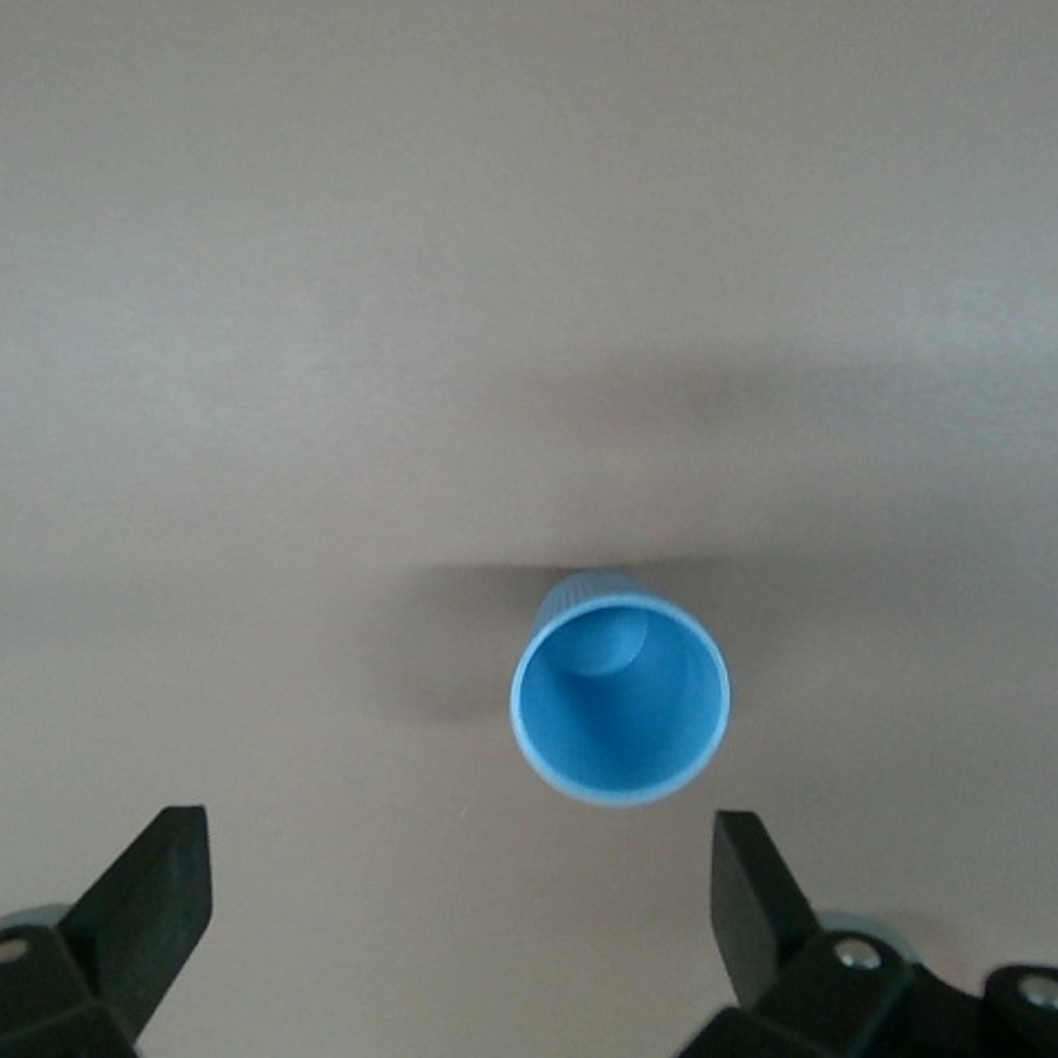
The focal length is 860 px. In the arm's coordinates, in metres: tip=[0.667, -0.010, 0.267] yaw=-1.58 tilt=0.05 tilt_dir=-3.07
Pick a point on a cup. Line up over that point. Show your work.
Cup: at (622, 677)
Going straight down, the gripper lands at: (491, 591)
Gap right in the picture ≈ 0.063 m
Gap up in the picture ≈ -0.042 m
Picture right, in the arm's axes = (cos(yaw), sin(yaw)) = (cos(-1.58), sin(-1.58)) = (-0.009, -1.000)
Picture up, in the arm's axes = (-sin(yaw), cos(yaw)) = (1.000, -0.009)
Move = gap right · picture right + gap up · picture up = 0.063 · (-0.009, -1.000) + (-0.042) · (1.000, -0.009) = (-0.043, -0.063) m
Goal = tip + move = (0.667, -0.010) + (-0.043, -0.063) = (0.624, -0.073) m
Length of the move = √((-0.043)² + (-0.063)²) = 0.076 m
Lined up to begin with (within 0.02 m)? 0.076 ≥ 0.02, so no
